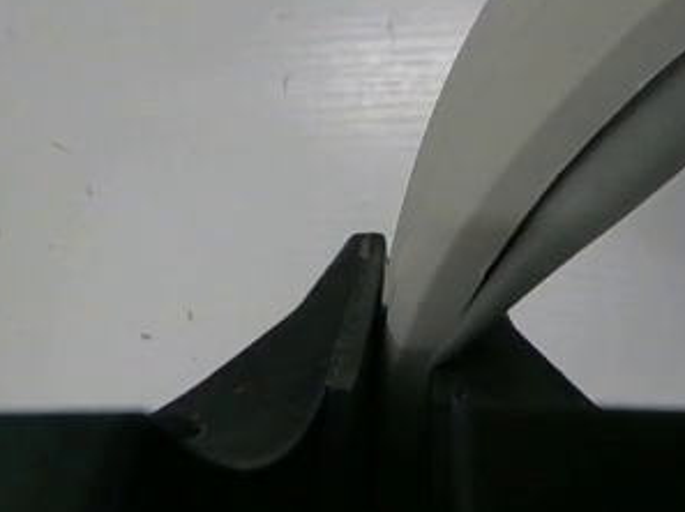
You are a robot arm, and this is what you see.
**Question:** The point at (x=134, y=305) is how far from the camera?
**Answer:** The point at (x=134, y=305) sits about 41.9 centimetres away.

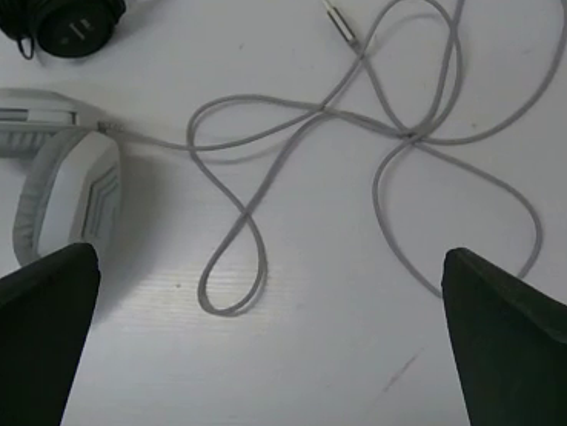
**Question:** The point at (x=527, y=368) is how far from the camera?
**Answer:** The point at (x=527, y=368) sits about 9.7 centimetres away.

